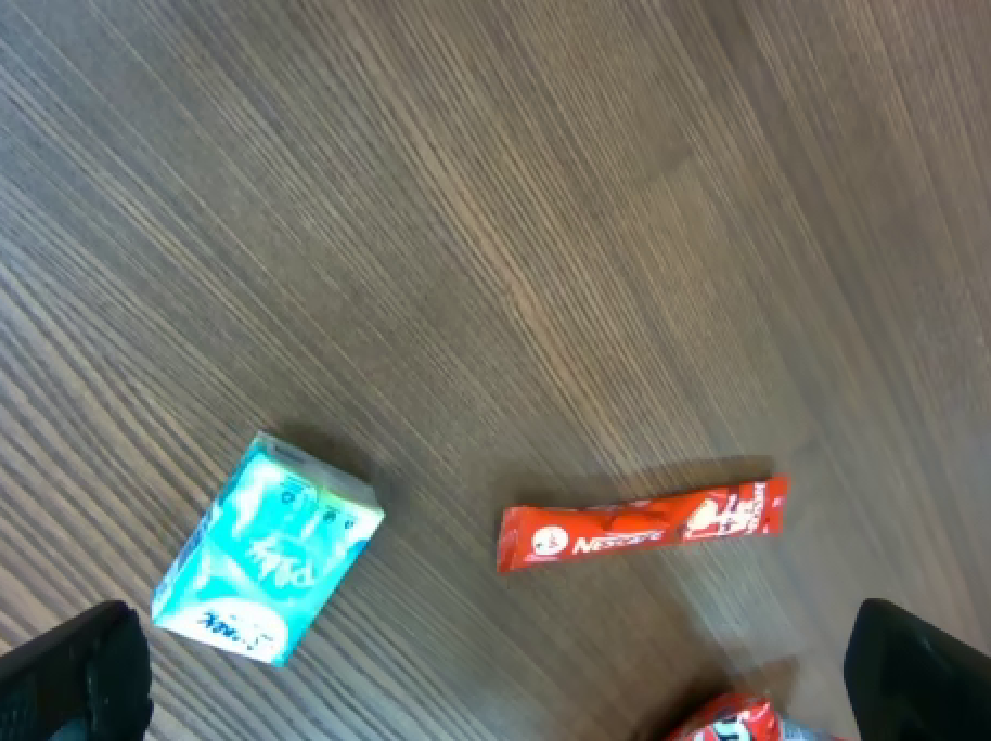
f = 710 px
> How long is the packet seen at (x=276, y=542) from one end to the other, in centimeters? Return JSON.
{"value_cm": 7.5}
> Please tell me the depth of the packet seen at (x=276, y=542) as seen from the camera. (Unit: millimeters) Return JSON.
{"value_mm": 244}
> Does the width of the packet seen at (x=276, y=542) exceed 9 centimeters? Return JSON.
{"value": false}
